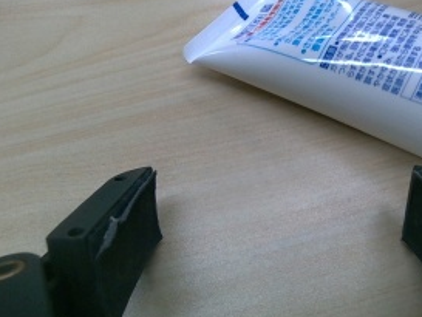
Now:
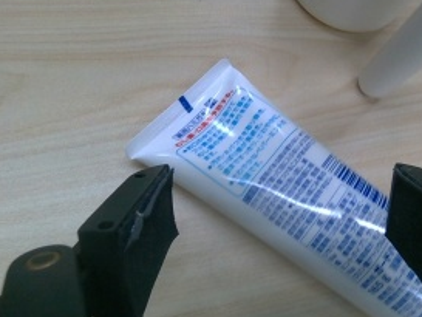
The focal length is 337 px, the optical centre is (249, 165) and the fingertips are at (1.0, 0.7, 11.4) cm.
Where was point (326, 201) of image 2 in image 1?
out of view
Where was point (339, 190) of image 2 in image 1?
out of view
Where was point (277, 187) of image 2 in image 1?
[359, 42]
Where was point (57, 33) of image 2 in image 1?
out of view
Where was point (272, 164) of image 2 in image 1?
[348, 25]
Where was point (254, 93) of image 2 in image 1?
out of view
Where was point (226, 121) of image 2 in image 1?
[286, 13]
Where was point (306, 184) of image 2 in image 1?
[395, 33]
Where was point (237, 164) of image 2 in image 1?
[307, 35]
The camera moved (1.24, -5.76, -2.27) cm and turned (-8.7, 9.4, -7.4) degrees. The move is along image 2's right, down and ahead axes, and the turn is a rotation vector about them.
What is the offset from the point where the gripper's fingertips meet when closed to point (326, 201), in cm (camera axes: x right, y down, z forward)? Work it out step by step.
In image 1: out of view, so can't triangulate
Estimated depth ≈ 12.6 cm
Right of the camera = (x - centre x) · depth / focal length = (326 - 249) · 12.6 / 337 = 2.9 cm
Down from the camera = (y - centre y) · depth / focal length = (201 - 165) · 12.6 / 337 = 1.3 cm
Offset = (right, down, depth) - fingertips = (2.9, 1.3, 12.6) - (1.0, 0.7, 11.4) = (1.9, 0.6, 1.2) cm
Between the fingers? maybe
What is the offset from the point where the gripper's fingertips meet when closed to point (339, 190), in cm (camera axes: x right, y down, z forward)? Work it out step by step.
In image 1: out of view, so can't triangulate
Estimated depth ≈ 12.8 cm
Right of the camera = (x - centre x) · depth / focal length = (339 - 249) · 12.8 / 337 = 3.4 cm
Down from the camera = (y - centre y) · depth / focal length = (190 - 165) · 12.8 / 337 = 0.9 cm
Offset = (right, down, depth) - fingertips = (3.4, 0.9, 12.8) - (1.0, 0.7, 11.4) = (2.4, 0.2, 1.4) cm
Between the fingers? maybe
